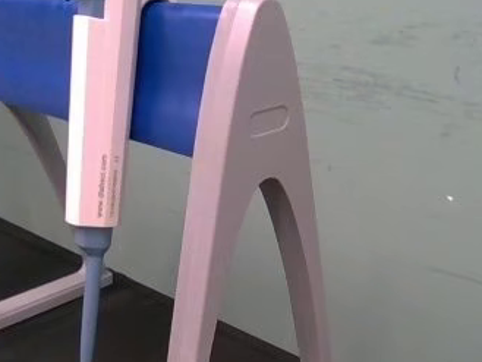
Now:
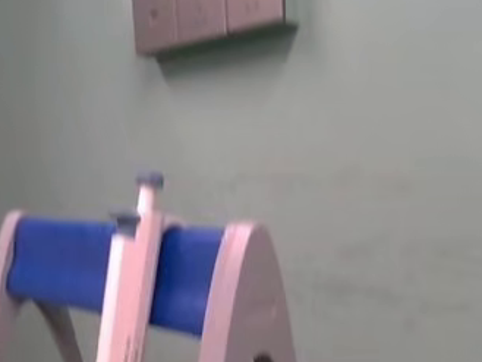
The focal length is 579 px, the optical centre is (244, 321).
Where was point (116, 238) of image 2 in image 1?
[79, 19]
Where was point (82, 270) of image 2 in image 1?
[48, 63]
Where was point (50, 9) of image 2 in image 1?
out of view
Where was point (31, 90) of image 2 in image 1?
out of view
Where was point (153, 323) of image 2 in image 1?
[133, 136]
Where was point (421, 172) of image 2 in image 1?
out of view
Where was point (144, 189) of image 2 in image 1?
out of view
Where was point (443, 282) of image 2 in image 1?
out of view
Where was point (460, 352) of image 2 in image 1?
out of view
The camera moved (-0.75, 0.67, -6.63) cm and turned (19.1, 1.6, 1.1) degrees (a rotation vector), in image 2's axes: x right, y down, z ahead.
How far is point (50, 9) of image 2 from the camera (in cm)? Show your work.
In image 1: out of view, so can't triangulate
Depth by eye ≈ 99.4 cm
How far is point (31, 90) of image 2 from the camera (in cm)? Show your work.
In image 1: out of view, so can't triangulate
Depth by eye ≈ 107.1 cm
